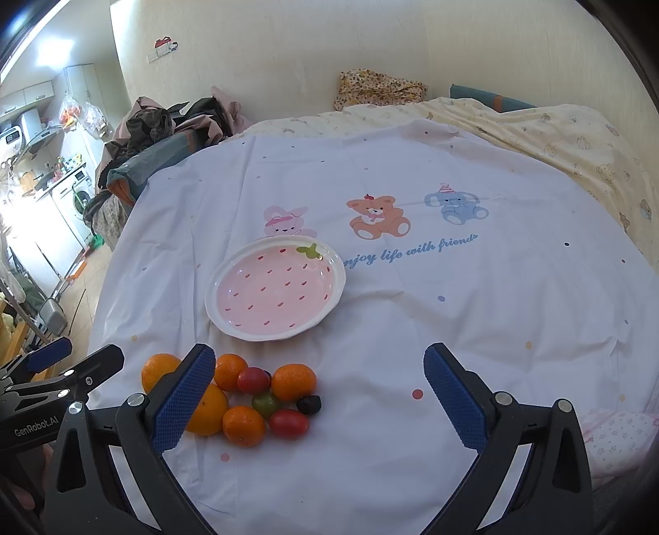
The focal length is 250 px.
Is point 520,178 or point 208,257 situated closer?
point 208,257

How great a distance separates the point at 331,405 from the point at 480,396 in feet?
0.631

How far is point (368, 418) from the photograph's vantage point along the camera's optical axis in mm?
209

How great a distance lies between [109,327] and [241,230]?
0.308 meters

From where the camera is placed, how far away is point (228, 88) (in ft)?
3.888

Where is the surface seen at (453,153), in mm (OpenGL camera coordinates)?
(390, 350, -604)

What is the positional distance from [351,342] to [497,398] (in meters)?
0.222

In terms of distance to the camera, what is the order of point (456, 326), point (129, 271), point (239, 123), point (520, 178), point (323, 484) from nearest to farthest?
point (323, 484) → point (456, 326) → point (129, 271) → point (520, 178) → point (239, 123)

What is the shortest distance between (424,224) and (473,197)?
158 millimetres

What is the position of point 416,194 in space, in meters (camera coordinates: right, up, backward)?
(0.195, 0.161, -0.470)

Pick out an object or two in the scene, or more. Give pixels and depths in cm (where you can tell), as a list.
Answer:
- yellow quilt [555, 136]
- pink strawberry-pattern plate [333, 302]: 30.5 cm
- dark grape [309, 405]: 22.2 cm
- white cartoon-print sheet [411, 288]: 31.4 cm

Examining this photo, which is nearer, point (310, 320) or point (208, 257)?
point (310, 320)

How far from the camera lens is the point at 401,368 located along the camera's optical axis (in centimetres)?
24.2

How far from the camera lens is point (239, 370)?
24.4 cm

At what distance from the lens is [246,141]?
75.5 cm

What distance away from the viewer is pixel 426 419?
7.57 inches

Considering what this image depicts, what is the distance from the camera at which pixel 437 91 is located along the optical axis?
128.0 centimetres

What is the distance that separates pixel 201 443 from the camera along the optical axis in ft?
0.654
